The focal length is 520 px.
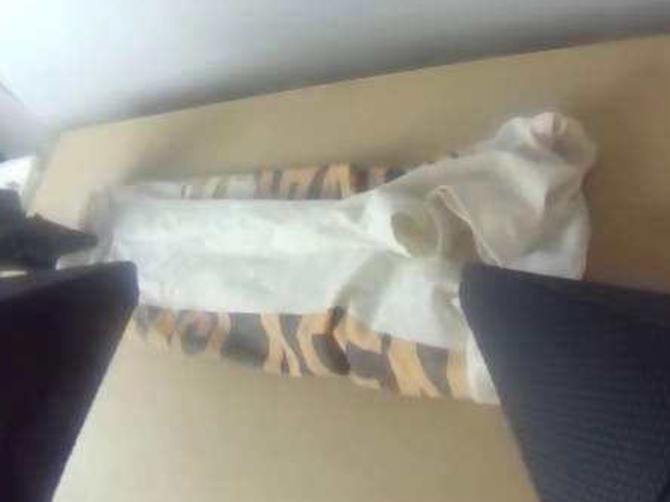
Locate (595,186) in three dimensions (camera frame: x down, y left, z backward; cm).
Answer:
(-4.1, -19.6, -35.4)

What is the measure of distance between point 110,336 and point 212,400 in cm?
36.9

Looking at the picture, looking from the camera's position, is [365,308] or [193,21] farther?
[193,21]

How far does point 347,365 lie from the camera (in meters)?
0.378

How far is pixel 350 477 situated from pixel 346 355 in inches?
3.72

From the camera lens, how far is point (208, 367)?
1.519ft

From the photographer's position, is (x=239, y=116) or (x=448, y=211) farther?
(x=239, y=116)

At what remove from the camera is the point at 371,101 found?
498 mm

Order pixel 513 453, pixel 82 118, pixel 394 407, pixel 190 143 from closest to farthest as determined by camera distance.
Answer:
pixel 513 453 → pixel 394 407 → pixel 190 143 → pixel 82 118

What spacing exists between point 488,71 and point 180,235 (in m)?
0.341

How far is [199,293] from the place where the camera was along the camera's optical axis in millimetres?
485

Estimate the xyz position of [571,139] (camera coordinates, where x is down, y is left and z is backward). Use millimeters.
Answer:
(-72, -168, -334)

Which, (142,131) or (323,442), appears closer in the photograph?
(323,442)

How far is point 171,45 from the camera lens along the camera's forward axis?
72.6 cm

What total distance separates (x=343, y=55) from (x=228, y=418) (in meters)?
0.479

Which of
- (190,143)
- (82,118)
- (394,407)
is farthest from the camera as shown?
(82,118)

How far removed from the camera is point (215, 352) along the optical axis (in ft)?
1.516

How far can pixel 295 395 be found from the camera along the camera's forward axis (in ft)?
1.347

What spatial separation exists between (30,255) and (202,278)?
23.6 centimetres

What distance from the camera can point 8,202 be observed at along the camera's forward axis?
1.792 ft

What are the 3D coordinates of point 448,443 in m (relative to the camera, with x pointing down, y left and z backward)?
(0.136, -0.079, -0.338)

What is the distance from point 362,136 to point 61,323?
432 millimetres

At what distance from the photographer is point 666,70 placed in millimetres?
350
